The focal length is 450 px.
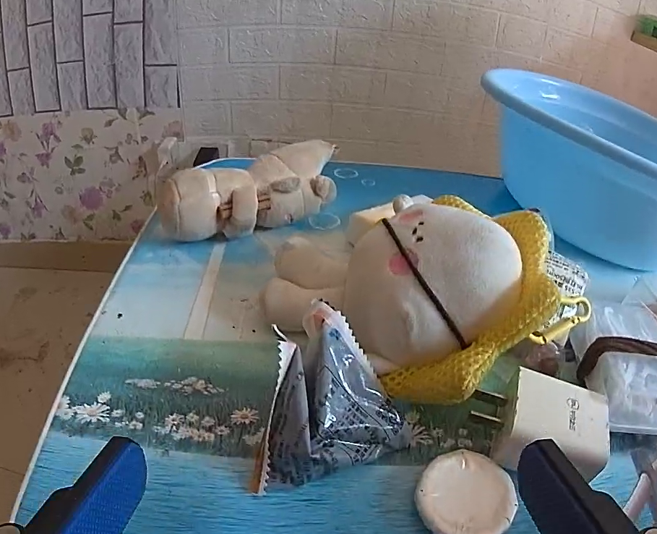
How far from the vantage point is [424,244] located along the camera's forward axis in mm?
173

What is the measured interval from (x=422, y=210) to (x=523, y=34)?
2.397ft

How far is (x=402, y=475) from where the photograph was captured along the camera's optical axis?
15.4cm

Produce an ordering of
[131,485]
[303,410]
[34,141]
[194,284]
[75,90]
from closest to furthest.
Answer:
[131,485]
[303,410]
[194,284]
[75,90]
[34,141]

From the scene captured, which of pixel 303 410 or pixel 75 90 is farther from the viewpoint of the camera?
pixel 75 90

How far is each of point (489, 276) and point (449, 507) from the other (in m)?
0.087

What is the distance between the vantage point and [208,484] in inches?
5.74

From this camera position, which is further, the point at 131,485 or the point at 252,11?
the point at 252,11

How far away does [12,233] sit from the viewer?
1.015 metres

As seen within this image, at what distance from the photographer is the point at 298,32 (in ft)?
2.400

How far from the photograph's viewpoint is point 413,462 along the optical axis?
0.159 meters

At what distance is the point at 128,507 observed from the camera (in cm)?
8.7

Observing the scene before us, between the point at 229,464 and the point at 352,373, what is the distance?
59 mm

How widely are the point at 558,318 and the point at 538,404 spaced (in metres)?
0.061

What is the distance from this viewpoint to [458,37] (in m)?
0.718

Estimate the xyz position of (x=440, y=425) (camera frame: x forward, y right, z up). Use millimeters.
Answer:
(173, 47, -66)

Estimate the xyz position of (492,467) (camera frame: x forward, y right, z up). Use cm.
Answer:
(14.7, 6.3, -7.5)

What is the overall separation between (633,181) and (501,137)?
5.06 inches

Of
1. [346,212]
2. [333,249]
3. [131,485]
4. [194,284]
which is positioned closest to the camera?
[131,485]

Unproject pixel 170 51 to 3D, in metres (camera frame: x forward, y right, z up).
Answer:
(0.749, -0.302, 0.423)

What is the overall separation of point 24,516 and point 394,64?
830 mm

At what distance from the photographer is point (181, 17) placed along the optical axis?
0.707 meters

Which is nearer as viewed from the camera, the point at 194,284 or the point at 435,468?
the point at 435,468
